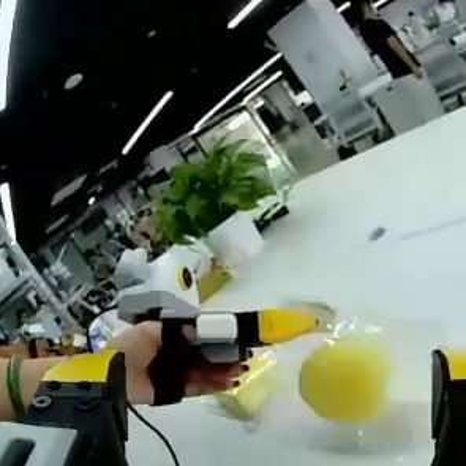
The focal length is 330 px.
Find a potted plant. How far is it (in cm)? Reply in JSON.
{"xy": [210, 195], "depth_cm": 84.5}
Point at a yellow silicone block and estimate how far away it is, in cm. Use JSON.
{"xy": [345, 376], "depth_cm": 23.0}
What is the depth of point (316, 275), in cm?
59.7
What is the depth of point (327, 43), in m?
4.824
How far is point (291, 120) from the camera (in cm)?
533.6
